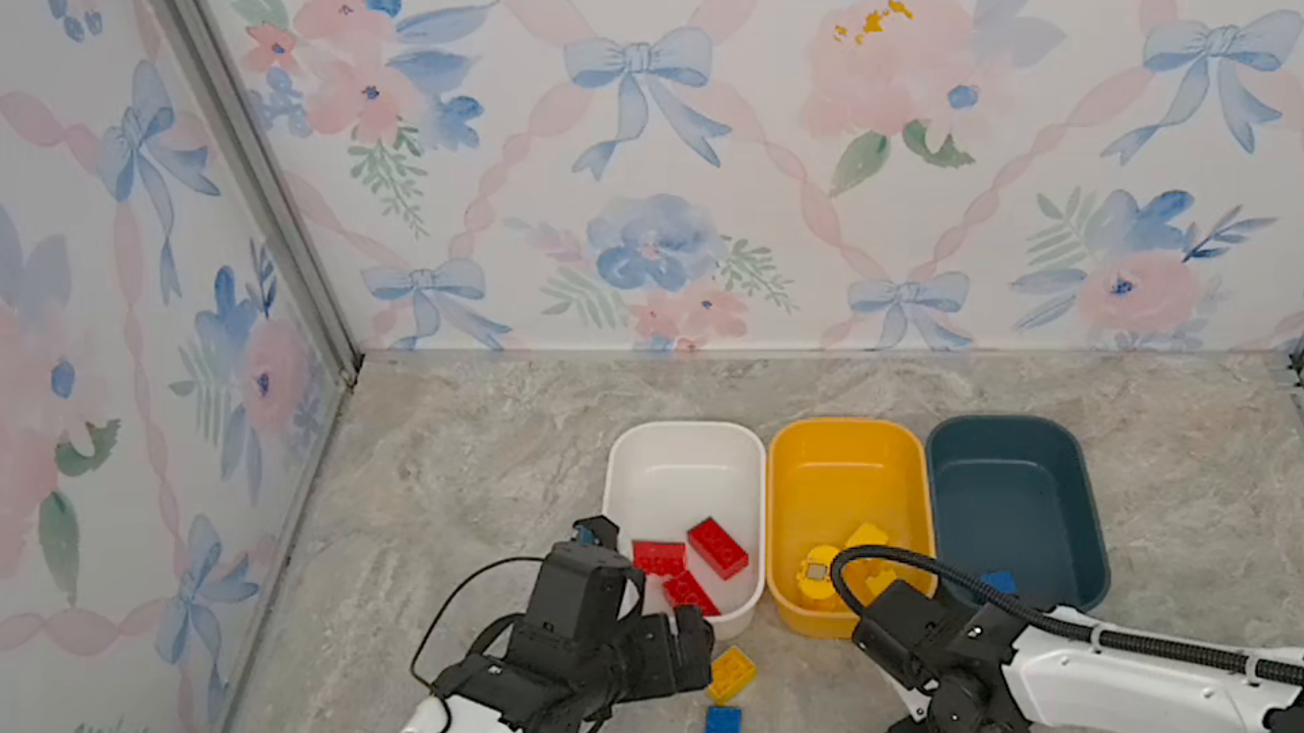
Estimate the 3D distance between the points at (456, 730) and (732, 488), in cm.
53.4
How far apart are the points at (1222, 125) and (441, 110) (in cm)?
79.1
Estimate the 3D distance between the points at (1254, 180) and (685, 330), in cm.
65.9
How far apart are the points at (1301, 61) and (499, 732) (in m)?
0.95
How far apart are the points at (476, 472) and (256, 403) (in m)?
0.24
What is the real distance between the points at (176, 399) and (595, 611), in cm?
52.1
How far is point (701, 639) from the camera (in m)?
0.80
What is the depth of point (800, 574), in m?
1.00
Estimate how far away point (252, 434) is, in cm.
106.7
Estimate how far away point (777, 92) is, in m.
1.01
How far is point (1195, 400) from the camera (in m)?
1.20
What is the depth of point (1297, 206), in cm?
110.3
